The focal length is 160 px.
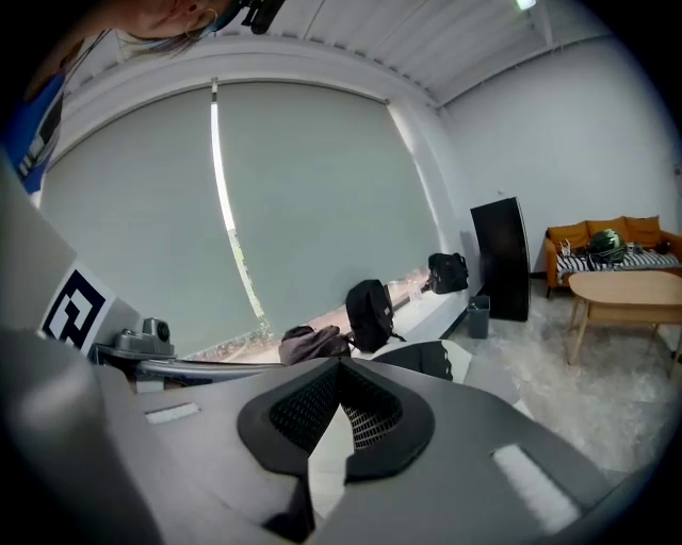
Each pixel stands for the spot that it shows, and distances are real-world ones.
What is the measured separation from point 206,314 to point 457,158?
9.586ft

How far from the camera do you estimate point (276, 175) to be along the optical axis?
0.795 meters

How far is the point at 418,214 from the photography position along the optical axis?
1.349 metres

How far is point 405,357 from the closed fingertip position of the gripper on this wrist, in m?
0.702

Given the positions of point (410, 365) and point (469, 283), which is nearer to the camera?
point (410, 365)

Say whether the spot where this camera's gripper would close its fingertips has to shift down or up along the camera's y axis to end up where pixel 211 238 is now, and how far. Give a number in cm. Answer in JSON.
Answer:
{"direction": "up", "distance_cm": 23.9}

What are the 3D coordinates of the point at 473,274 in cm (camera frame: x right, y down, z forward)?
(145.1, -2.8, 147.7)

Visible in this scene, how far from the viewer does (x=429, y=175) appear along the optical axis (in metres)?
1.340

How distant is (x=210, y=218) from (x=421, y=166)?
1846 mm

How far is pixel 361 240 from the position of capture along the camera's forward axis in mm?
1044

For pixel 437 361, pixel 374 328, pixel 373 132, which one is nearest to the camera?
pixel 437 361

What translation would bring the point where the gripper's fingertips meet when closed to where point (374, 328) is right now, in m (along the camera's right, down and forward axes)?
(0.188, 0.227, 0.733)

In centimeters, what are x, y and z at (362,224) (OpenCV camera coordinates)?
(14.7, -35.5, 105.2)

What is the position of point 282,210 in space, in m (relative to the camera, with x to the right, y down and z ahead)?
(-0.317, -0.363, 0.816)

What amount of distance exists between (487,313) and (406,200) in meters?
1.131

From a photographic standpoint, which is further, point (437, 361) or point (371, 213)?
point (371, 213)

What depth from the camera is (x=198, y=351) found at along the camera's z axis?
1.993ft

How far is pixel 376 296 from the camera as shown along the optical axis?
2.931 ft

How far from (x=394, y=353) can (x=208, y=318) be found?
2.971 feet

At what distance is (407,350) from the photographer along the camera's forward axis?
26.56 inches

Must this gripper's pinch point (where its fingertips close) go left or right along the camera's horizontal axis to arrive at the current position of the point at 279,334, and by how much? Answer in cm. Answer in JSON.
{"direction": "left", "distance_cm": 32.0}

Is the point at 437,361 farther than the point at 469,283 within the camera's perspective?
No

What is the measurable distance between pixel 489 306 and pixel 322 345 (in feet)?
4.148

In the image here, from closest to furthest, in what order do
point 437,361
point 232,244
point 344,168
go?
point 437,361
point 232,244
point 344,168

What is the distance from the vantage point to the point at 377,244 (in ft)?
3.631

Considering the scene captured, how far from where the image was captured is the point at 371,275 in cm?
107.5

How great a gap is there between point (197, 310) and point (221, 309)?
121 mm
